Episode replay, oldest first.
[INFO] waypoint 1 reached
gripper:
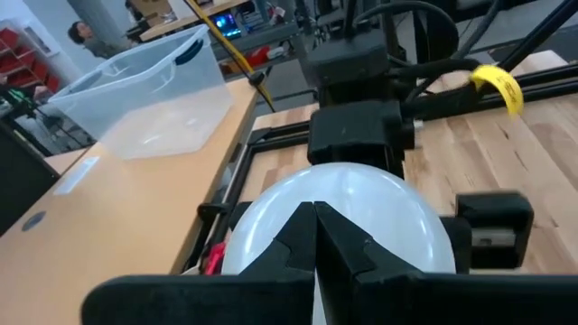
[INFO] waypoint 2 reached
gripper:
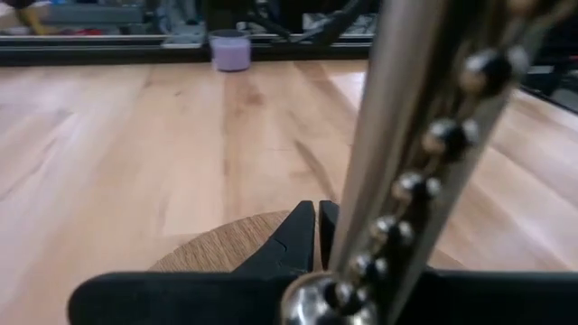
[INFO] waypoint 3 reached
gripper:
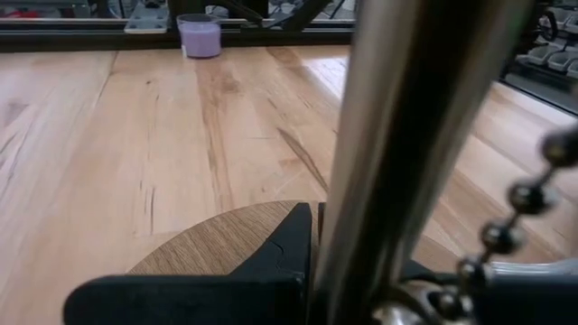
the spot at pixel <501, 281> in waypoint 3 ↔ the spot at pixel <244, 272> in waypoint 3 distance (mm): 43
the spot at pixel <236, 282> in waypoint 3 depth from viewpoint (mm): 36
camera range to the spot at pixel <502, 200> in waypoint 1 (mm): 169
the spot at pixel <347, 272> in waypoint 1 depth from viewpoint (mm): 64
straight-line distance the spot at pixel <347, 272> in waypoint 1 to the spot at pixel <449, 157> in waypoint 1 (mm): 503
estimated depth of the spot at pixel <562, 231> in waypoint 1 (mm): 369
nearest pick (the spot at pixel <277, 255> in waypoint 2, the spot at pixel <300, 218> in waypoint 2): spot at pixel <277, 255> in waypoint 2
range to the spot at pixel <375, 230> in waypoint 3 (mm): 52
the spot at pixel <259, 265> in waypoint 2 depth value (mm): 62
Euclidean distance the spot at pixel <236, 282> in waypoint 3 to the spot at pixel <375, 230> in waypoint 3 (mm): 27
